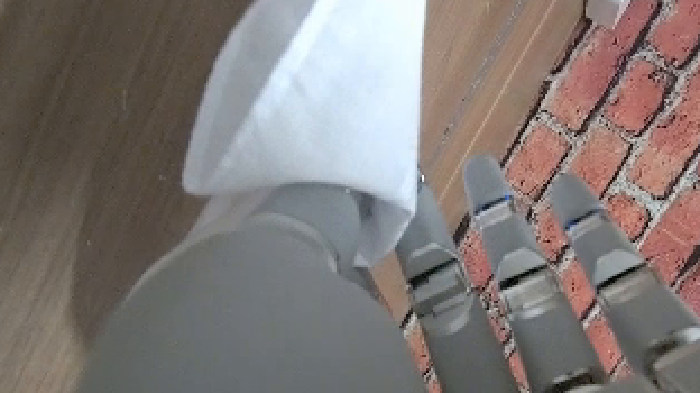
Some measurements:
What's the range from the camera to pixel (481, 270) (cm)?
I'd estimate 69.3 centimeters.
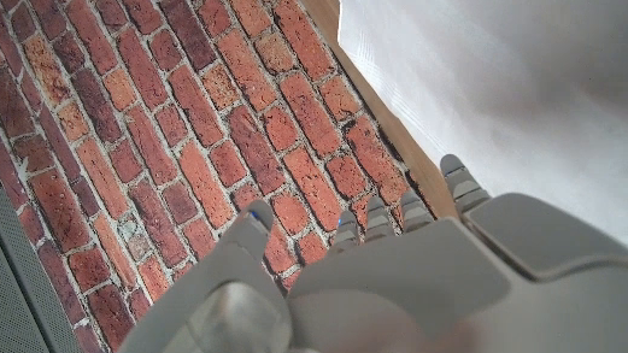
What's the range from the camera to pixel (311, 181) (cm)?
I'd estimate 56.7 centimeters.
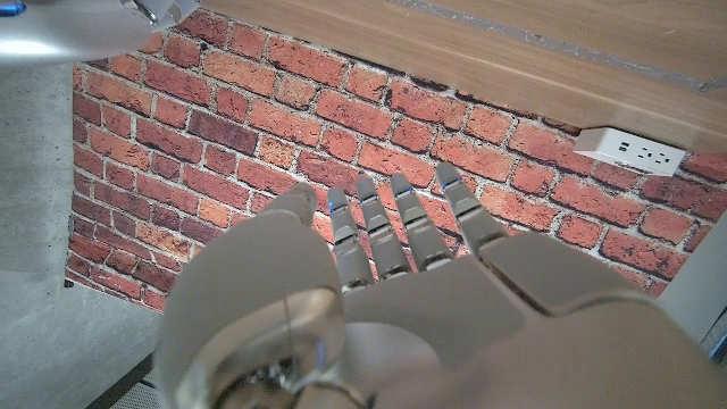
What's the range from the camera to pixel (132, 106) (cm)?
I'd estimate 65.8 centimeters.
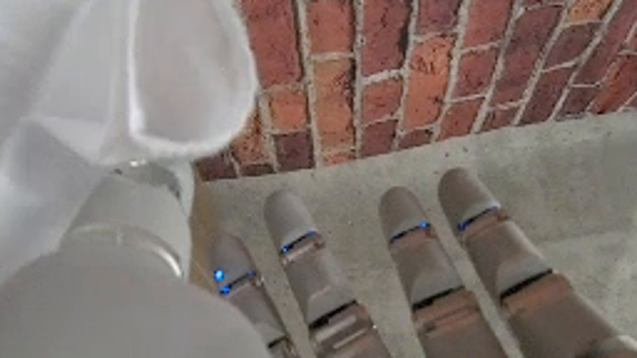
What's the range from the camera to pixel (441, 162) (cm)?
I'd estimate 103.5 centimeters.
